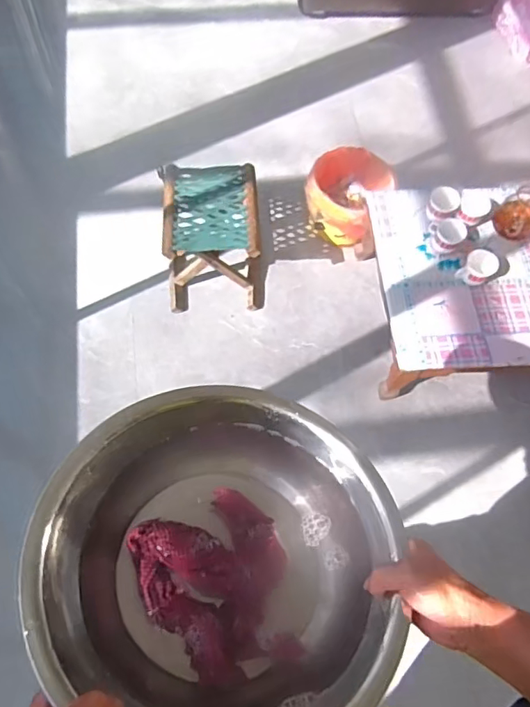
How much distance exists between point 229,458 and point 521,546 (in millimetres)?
1268

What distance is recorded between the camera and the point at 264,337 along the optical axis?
154.5 cm

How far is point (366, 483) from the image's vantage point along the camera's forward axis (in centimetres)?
50.1

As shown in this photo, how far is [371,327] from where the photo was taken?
1586 mm

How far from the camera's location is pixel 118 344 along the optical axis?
149.6 centimetres

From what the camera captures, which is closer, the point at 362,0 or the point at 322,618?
the point at 322,618

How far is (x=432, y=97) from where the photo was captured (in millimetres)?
2199

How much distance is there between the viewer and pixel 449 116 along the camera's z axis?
2.188 metres

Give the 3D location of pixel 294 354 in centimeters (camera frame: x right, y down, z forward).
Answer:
(8.1, 1.5, 154.2)

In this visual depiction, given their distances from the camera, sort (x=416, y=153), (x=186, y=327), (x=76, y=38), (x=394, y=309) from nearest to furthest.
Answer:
(x=394, y=309)
(x=186, y=327)
(x=416, y=153)
(x=76, y=38)

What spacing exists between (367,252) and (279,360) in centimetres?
44.6

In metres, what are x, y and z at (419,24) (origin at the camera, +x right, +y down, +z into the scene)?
(0.593, -1.260, 2.213)

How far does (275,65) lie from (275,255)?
827mm

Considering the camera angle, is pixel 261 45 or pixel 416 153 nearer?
pixel 416 153

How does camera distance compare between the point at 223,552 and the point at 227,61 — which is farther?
the point at 227,61

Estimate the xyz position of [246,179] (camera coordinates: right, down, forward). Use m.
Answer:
(-0.056, -0.460, 1.473)

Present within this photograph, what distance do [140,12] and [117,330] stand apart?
1519mm

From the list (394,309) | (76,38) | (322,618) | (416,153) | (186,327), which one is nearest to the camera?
(322,618)

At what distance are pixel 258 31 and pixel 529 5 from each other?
3.384 feet

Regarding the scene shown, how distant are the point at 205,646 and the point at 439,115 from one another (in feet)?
7.301

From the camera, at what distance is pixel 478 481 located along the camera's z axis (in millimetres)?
1460

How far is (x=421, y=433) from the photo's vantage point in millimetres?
1496

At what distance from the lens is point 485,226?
146.9 cm
